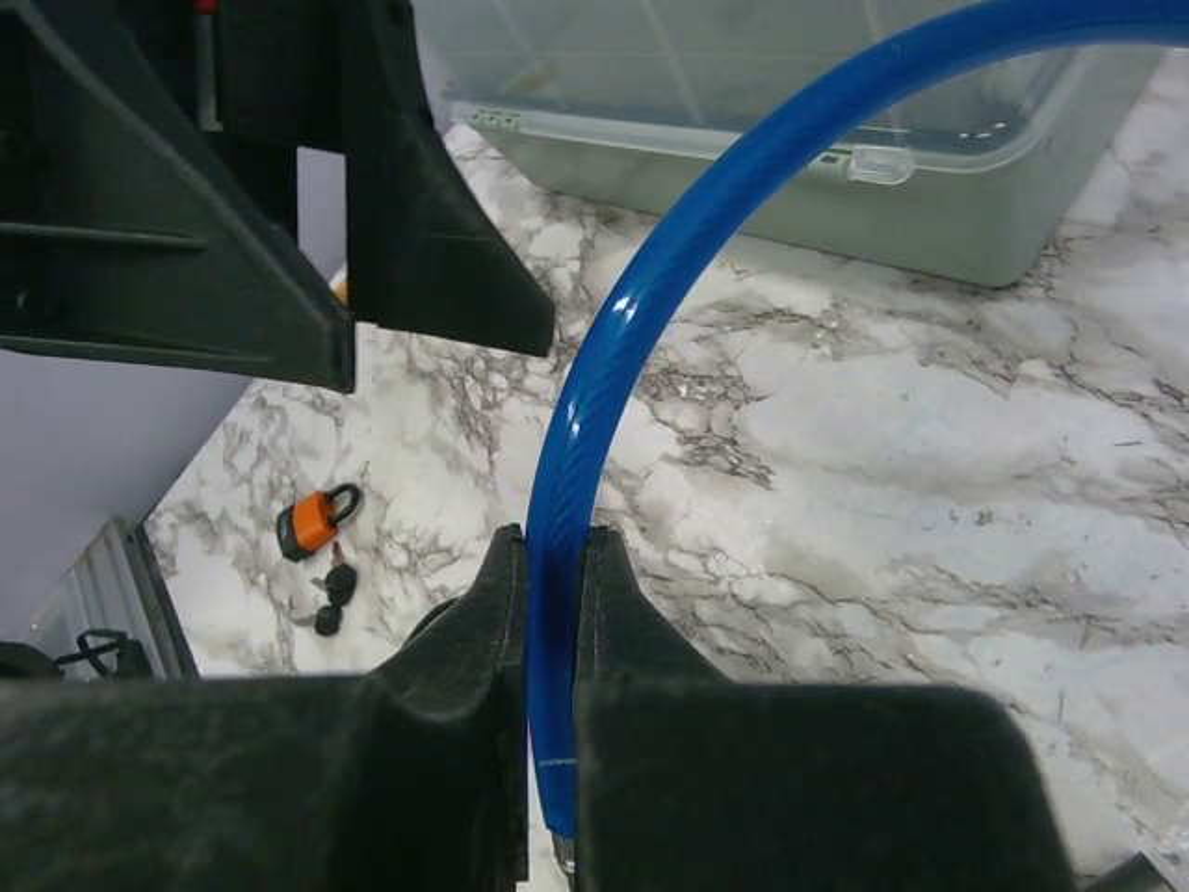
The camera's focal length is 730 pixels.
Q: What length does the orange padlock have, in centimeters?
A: 7.3 cm end to end.
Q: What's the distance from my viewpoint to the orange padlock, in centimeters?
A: Close to 55.9 cm.
